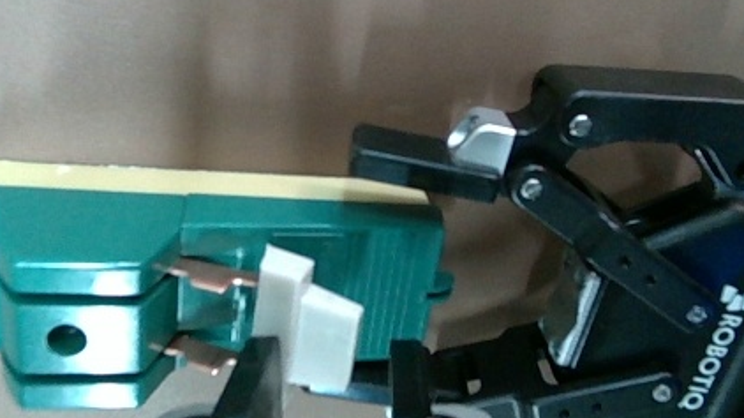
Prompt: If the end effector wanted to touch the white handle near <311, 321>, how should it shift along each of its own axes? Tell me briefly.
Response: 4 millimeters to the left, 20 millimeters up and 10 millimeters back.

